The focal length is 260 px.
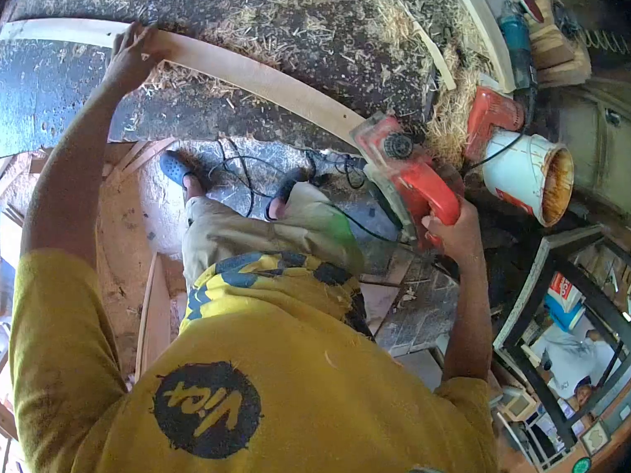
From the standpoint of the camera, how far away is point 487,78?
0.40 m

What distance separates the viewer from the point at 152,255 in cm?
121.4

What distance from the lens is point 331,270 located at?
50.5 centimetres

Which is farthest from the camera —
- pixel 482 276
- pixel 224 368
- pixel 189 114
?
pixel 189 114

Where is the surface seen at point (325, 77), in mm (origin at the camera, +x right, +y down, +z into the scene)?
(23, -276, 381)

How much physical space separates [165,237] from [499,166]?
1422 mm

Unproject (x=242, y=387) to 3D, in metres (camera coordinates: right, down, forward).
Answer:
(-0.049, 0.108, 0.154)

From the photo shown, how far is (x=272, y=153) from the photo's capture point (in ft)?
3.65

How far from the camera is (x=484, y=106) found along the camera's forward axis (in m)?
0.40

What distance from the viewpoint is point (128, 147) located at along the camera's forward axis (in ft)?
3.07

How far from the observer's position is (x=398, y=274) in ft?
5.30

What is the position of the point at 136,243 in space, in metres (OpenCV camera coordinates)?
(-0.994, 0.036, 1.175)

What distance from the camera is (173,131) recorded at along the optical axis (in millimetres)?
378

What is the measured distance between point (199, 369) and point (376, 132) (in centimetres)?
38.8

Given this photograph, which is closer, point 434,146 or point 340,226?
point 434,146

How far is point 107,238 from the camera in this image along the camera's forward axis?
111.6 cm

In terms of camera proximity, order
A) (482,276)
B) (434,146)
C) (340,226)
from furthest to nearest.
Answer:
1. (340,226)
2. (434,146)
3. (482,276)

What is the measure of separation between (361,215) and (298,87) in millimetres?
974

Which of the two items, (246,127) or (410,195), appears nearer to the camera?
(410,195)

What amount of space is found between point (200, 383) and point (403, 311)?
1912 millimetres

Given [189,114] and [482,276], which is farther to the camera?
[189,114]

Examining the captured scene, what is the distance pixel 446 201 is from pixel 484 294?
0.16 metres

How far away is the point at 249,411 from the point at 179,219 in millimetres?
1226
